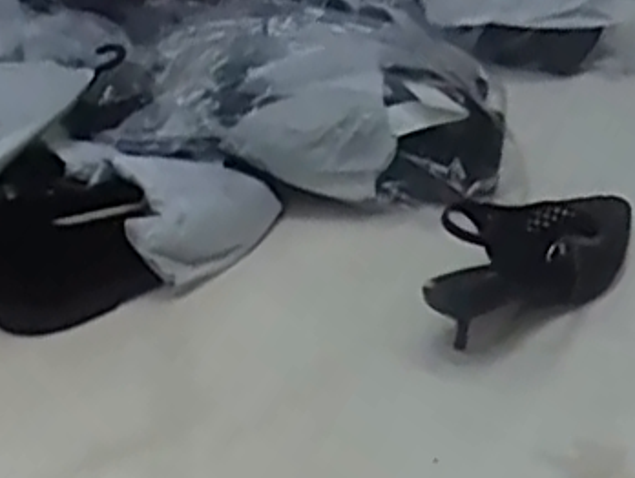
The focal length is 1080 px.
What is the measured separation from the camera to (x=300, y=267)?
0.926 m

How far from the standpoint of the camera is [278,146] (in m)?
0.997

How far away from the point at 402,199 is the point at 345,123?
0.091m

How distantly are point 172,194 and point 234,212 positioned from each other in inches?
2.71

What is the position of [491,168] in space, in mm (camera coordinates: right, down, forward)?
(163, -66, 1007)

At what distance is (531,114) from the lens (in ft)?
4.746

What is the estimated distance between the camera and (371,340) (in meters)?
0.829

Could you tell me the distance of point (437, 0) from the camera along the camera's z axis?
1.345 m

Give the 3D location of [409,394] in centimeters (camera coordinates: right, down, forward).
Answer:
(6.5, 11.0, 76.4)

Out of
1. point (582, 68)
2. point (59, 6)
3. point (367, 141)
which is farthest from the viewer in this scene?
point (582, 68)

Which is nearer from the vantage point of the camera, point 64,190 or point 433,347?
point 433,347

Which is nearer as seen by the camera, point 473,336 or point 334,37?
point 473,336

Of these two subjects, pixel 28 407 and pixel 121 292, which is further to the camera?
pixel 121 292

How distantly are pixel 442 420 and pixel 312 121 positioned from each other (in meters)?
0.385

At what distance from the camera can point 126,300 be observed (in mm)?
898

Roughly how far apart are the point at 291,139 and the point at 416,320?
0.894 ft

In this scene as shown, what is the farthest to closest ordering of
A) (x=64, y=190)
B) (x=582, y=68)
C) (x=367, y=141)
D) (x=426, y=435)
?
(x=582, y=68) → (x=367, y=141) → (x=64, y=190) → (x=426, y=435)

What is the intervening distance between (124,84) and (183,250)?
276mm

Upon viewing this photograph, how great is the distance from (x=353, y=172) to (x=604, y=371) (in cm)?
30.3

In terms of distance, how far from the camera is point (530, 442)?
2.473 ft

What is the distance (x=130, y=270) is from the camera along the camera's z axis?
89.4 centimetres

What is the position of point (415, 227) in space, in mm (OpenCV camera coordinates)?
(87, -11, 963)

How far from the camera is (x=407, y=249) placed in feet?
3.051
